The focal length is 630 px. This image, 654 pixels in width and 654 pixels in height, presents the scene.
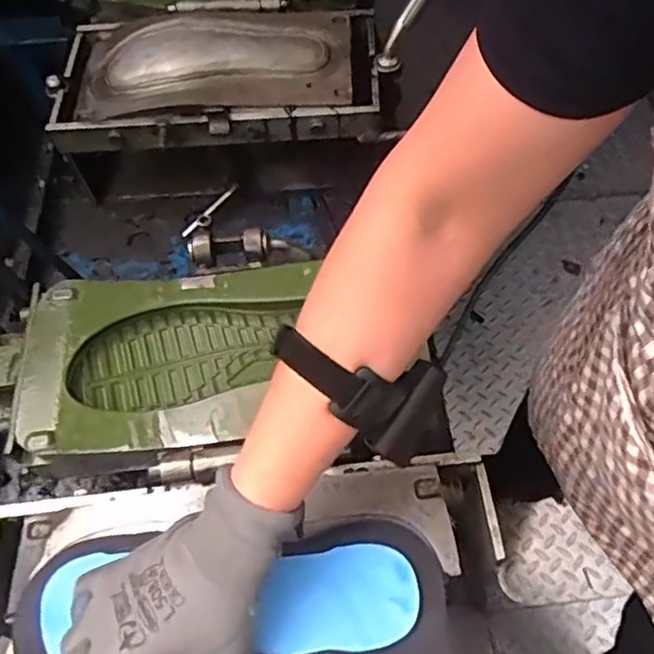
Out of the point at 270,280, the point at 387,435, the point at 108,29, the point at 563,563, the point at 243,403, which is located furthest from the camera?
the point at 563,563

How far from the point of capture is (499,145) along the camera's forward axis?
0.326m

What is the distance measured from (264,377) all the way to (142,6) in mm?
605

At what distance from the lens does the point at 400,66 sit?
0.791 m

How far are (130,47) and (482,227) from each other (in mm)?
659

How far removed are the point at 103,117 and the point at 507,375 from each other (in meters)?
1.049

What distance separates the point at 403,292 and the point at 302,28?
58.2 cm

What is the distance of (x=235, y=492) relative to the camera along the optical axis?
0.396 metres

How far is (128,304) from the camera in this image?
2.016 feet

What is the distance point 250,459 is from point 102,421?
0.208 m

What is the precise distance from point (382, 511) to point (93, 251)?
57.1cm

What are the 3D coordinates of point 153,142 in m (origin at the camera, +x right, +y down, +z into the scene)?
(-0.221, -0.237, 0.807)

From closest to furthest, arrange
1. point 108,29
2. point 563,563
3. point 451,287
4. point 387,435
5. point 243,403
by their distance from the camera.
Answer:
point 451,287, point 387,435, point 243,403, point 108,29, point 563,563

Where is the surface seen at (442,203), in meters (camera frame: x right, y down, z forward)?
(0.065, -0.070, 0.349)

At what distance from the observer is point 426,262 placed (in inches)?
14.34

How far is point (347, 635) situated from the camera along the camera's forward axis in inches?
17.22

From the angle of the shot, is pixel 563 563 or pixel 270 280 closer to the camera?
pixel 270 280

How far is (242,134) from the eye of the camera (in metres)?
0.778

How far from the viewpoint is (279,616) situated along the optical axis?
0.442 meters

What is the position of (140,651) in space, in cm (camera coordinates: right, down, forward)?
(-10.5, 18.4, 37.6)

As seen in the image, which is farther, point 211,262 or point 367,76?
point 367,76

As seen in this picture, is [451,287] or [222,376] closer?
[451,287]

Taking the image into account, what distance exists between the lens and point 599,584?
1.214 meters
